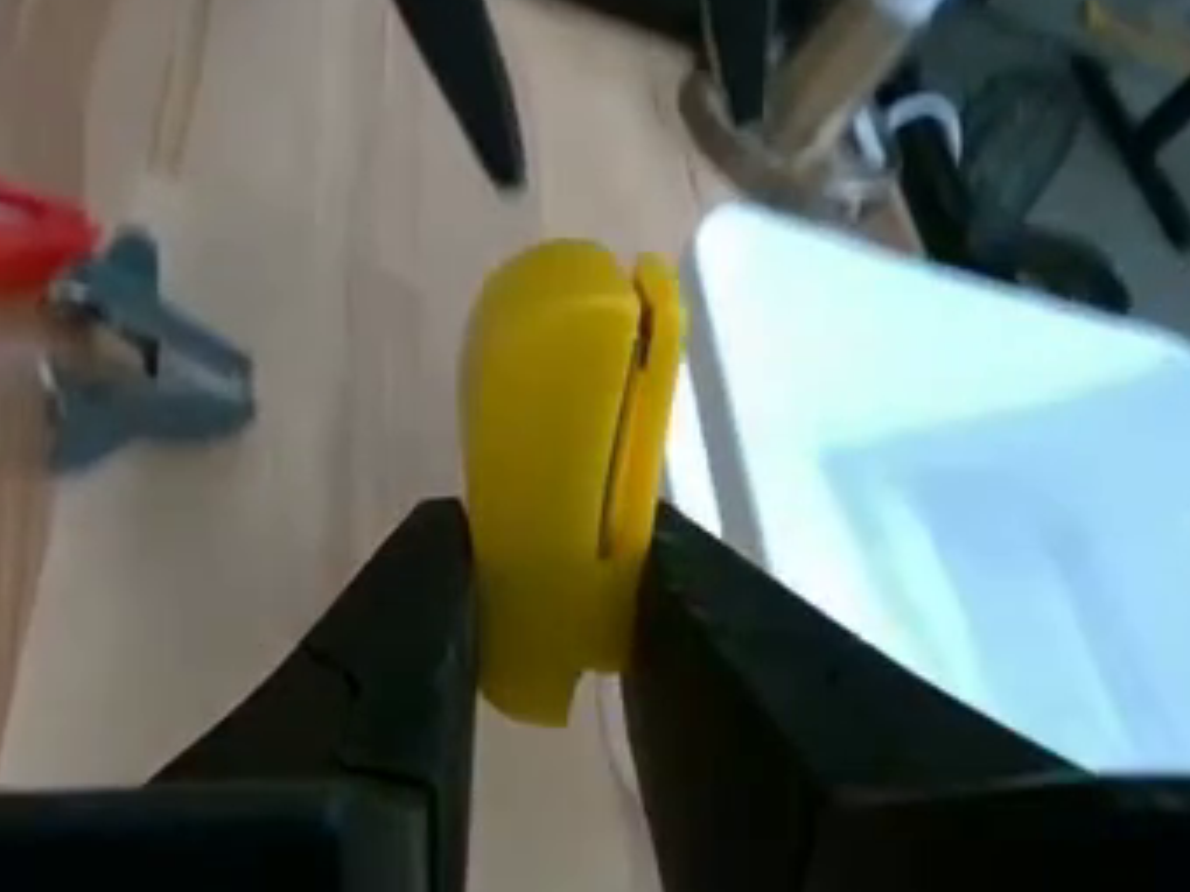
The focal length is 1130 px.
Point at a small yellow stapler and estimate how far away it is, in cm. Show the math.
Location: (579, 320)
Edges: (466, 468), (656, 497)
Span in the image = √((656 − 466)² + (497 − 468)²) = 192 px
True span ≈ 1.5 cm
Distance from the camera = focal length × true span ÷ span in the image = 1130 × 1.5 ÷ 192 = 8.8 cm
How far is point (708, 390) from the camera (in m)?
0.249
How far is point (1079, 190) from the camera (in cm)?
260.7
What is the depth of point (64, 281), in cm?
26.4
